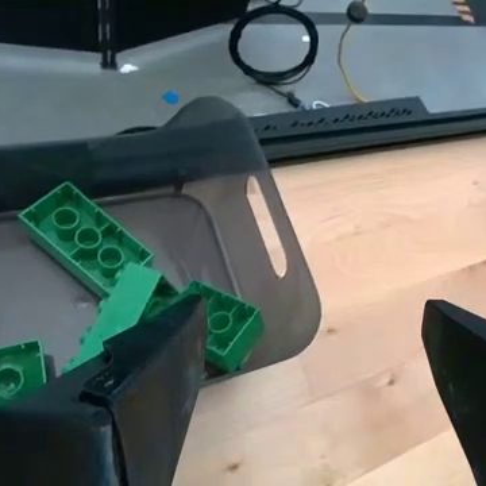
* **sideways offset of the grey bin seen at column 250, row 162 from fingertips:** left: 1 in
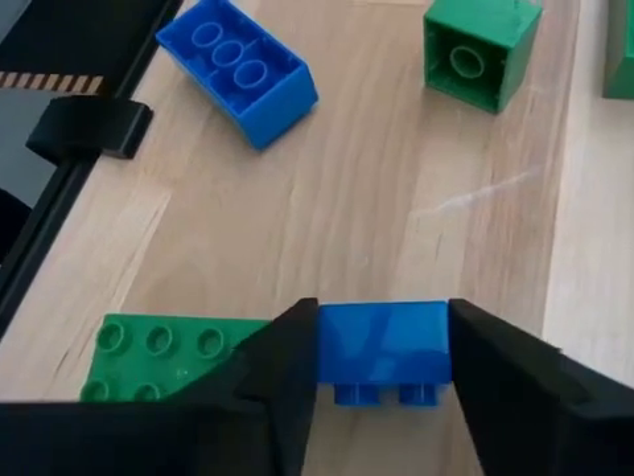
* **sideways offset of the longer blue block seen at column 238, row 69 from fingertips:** left: 2 in
